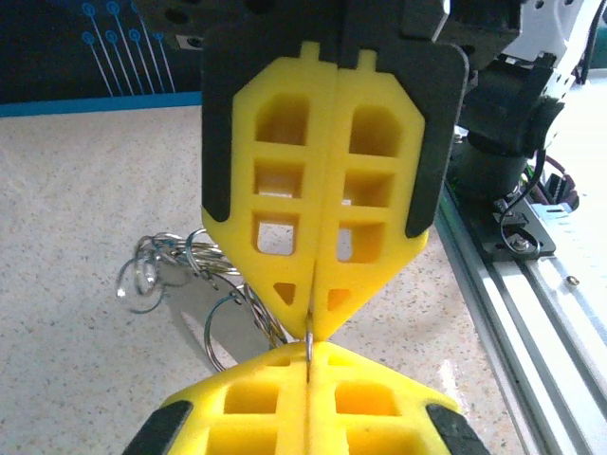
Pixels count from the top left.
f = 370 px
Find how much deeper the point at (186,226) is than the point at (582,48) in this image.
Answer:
It's 105 mm deeper.
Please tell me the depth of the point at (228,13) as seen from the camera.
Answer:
Roughly 85 mm from the viewpoint.
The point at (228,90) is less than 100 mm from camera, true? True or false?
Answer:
true
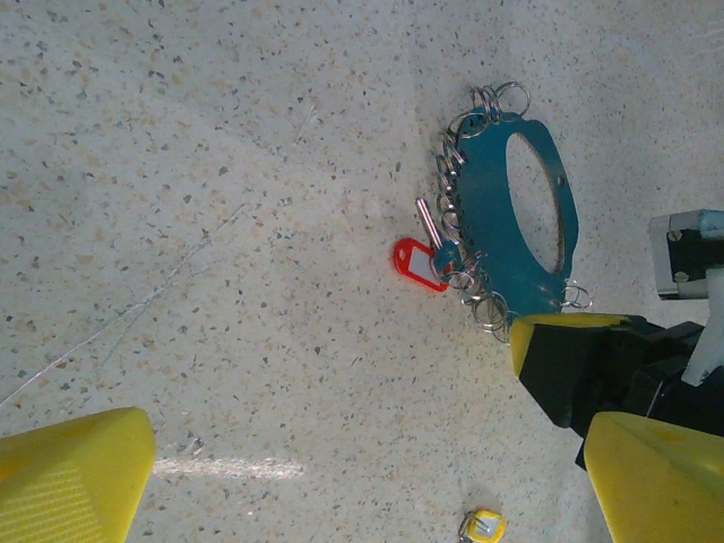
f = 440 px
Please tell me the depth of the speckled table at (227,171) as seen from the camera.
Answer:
Roughly 185 mm from the viewpoint.
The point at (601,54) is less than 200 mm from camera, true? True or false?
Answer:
false
